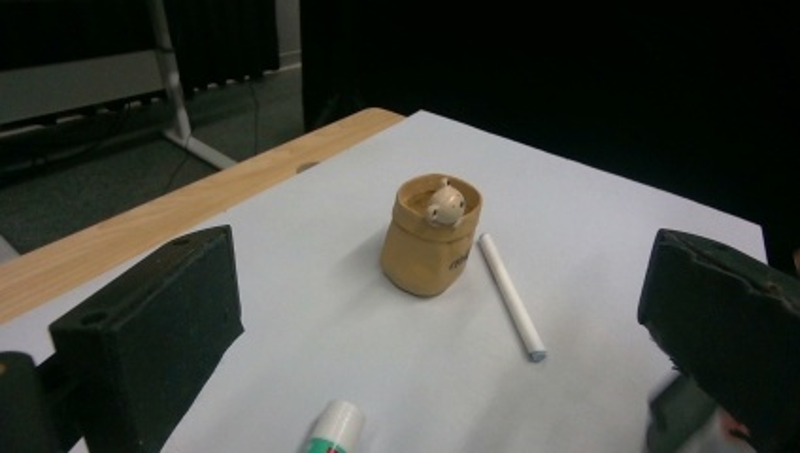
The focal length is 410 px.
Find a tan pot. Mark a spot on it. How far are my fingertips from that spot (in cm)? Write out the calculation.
Where the fingertips would meet: pixel (437, 250), depth ≈ 11.2 cm
Tan pot: pixel (425, 250), depth ≈ 32.4 cm
Forward = object depth − fingertip depth = 32.4 − 11.2 = 21.2 cm
Right of the fingertips ≈ 1.1 cm
Down from the fingertips ≈ 1.2 cm
Total distance = √(forward² + right² + down²) = √(21.2² + 1.1² + 1.2²) = 21.3 cm
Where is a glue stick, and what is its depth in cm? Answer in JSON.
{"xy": [340, 421], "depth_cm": 23.2}
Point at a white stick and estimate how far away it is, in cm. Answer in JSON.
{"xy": [534, 346], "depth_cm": 30.7}
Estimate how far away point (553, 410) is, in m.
0.28
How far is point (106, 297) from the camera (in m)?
0.06
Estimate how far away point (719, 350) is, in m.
0.07
